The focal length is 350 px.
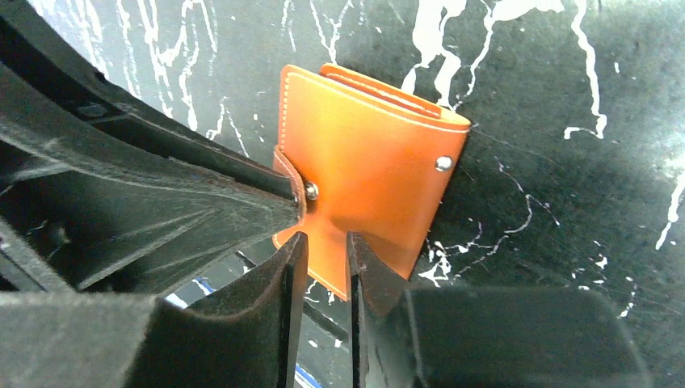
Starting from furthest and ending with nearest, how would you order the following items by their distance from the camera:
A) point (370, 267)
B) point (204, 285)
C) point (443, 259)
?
point (204, 285) > point (443, 259) > point (370, 267)

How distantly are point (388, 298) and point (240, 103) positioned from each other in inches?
6.65

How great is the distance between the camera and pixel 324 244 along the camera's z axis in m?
0.18

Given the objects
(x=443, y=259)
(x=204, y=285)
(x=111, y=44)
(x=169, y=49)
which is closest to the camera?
(x=443, y=259)

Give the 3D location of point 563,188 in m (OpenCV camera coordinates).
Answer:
(0.075, -0.003, 0.118)

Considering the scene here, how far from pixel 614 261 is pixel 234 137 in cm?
20.1

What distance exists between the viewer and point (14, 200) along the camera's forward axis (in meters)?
0.09

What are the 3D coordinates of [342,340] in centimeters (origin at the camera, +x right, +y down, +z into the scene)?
(-0.1, 9.4, 23.1)

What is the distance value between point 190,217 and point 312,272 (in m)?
0.08

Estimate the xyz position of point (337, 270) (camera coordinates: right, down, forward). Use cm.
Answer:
(-0.3, 3.7, 17.9)

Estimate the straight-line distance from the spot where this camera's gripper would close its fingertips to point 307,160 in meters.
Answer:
0.04

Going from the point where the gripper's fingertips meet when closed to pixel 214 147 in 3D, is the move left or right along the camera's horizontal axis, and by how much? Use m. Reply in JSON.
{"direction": "left", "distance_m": 0.042}

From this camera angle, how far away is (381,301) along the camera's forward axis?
7.3 centimetres

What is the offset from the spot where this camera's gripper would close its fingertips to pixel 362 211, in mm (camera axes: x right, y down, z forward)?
(16, -11, 7)

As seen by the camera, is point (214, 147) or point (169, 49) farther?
point (169, 49)

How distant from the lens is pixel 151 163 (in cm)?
10.5

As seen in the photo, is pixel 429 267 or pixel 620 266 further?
pixel 429 267

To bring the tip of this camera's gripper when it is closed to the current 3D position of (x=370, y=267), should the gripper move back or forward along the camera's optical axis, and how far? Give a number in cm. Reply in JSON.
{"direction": "back", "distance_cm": 5.0}

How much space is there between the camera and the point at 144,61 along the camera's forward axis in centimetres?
25.9

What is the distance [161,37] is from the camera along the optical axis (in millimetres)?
235

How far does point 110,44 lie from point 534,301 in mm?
353

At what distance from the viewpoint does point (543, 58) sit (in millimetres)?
109

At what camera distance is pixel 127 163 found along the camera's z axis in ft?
0.32

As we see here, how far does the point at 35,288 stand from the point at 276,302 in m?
0.07

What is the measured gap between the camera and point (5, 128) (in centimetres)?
7.4

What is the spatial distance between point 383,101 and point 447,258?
74 millimetres

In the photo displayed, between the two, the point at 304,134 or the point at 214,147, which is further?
the point at 304,134
